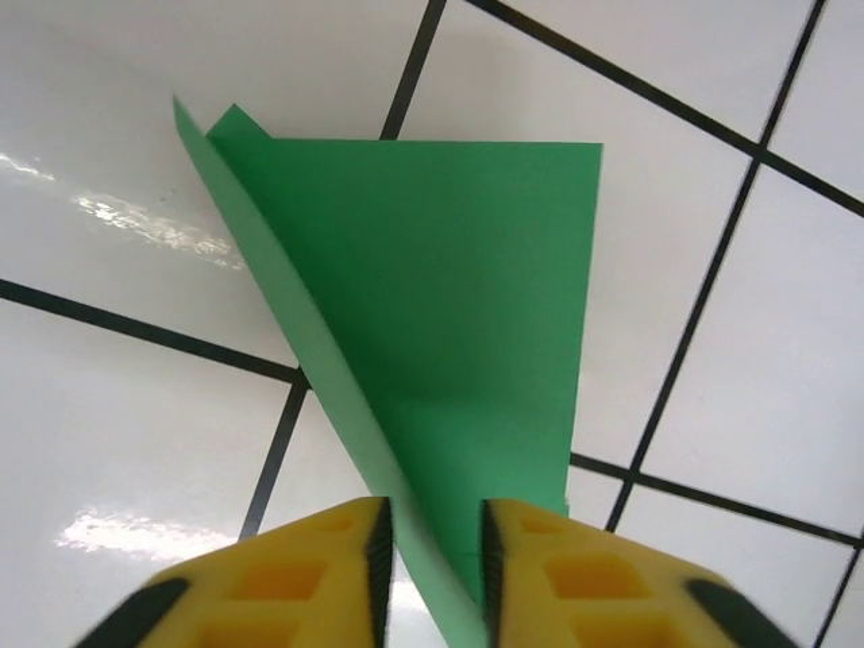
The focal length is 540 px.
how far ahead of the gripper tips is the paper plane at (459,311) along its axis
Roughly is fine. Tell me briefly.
Still 5 centimetres.
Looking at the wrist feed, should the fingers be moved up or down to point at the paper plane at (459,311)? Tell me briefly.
Up, in the camera frame.
